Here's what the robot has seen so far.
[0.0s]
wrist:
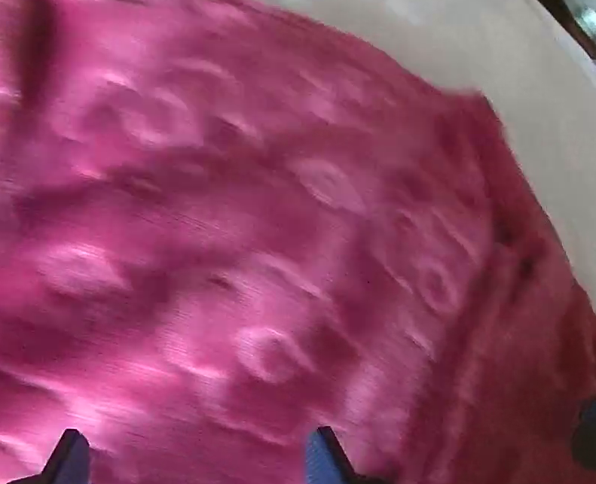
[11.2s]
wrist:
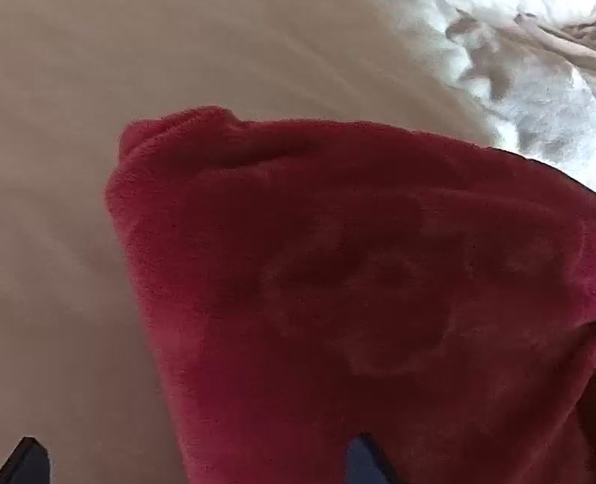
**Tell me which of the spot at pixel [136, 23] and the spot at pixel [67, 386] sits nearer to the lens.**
the spot at pixel [67, 386]

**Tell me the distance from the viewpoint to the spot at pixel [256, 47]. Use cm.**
33.9 centimetres

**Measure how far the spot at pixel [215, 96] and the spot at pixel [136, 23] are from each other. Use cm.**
9.6 centimetres

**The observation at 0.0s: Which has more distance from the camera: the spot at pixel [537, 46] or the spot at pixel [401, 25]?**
the spot at pixel [537, 46]

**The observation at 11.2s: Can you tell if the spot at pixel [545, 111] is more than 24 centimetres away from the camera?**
yes

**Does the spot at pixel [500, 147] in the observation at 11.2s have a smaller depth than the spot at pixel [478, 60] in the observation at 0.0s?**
yes

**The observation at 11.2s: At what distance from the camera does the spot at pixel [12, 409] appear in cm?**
17.8 centimetres

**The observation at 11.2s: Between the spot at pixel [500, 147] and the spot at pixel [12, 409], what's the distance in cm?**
41.2 centimetres

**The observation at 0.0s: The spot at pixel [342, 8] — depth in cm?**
35.6 centimetres

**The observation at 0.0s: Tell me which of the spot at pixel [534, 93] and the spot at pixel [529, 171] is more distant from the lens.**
the spot at pixel [534, 93]

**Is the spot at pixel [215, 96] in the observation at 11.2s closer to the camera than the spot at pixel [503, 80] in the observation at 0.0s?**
yes

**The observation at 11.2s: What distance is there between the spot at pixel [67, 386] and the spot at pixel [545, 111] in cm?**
47.9 centimetres

